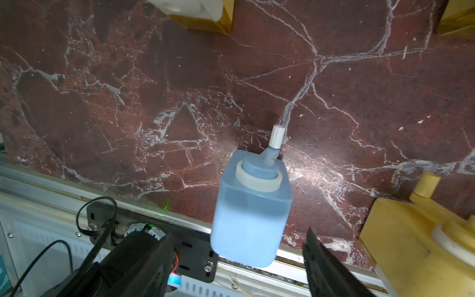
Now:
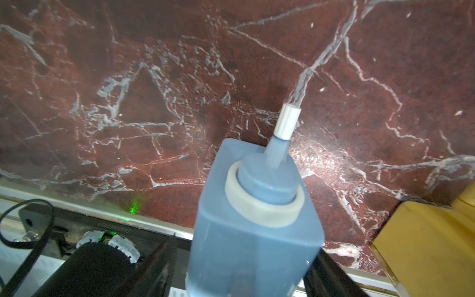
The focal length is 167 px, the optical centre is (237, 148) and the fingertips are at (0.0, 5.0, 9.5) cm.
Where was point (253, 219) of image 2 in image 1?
[251, 187]
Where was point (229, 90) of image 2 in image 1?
[239, 117]
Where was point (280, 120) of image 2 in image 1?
[272, 135]
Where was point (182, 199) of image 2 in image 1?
[204, 198]
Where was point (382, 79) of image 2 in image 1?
[341, 107]
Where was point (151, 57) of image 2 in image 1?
[190, 98]
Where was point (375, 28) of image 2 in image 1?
[330, 77]
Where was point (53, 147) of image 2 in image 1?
[118, 159]
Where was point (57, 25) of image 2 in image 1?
[136, 82]
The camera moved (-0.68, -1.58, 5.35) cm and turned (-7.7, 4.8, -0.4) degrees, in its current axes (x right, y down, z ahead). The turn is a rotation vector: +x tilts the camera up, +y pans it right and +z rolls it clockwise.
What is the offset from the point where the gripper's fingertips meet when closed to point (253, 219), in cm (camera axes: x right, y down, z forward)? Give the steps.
Match in image 1: (251, 187)
Lens distortion: small
Without the rotation = (251, 187) rotated by (7.7, -4.8, 0.4) degrees = (237, 164)
Shift in y = 164 - 219 = -55 px
Pixels from centre = 164 - 148 = 16 px
Depth = (focal length × move down - pixels from centre × move ahead) / shift = (167 × (-1.58) - 16 × 5.35) / (-55) = (-263.86 - 85.6) / (-55) = -349.46 / (-55) = 6.4 cm
Right of the camera ≈ 0.6 cm
Down from the camera ≈ 2.5 cm
From the fingertips = (right, down, depth) - fingertips = (0.6, 2.5, 6.4) - (0.0, 5.0, 9.5) = (0.6, -2.5, -3.1) cm
Between the fingers? no
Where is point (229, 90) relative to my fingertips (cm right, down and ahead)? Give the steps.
Match in image 1: (239, 117)
Lens distortion: small
Without the rotation = (239, 117) rotated by (7.7, -4.8, 0.4) degrees = (225, 93)
Shift in x = 225 - 229 = -4 px, too small to triangulate
Depth by eye ≈ 11.6 cm
Right of the camera ≈ -0.5 cm
Down from the camera ≈ -3.8 cm
From the fingertips = (right, down, depth) - fingertips = (-0.5, -3.8, 11.6) - (0.0, 5.0, 9.5) = (-0.5, -8.8, 2.1) cm
Between the fingers? no
